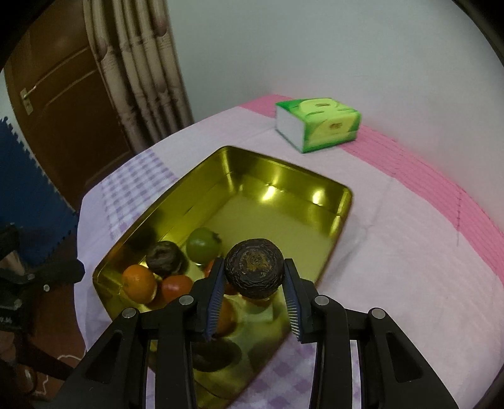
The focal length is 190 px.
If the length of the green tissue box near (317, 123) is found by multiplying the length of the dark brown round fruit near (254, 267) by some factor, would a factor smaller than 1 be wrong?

yes

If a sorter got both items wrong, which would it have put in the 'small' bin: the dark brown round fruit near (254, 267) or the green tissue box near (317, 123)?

the green tissue box

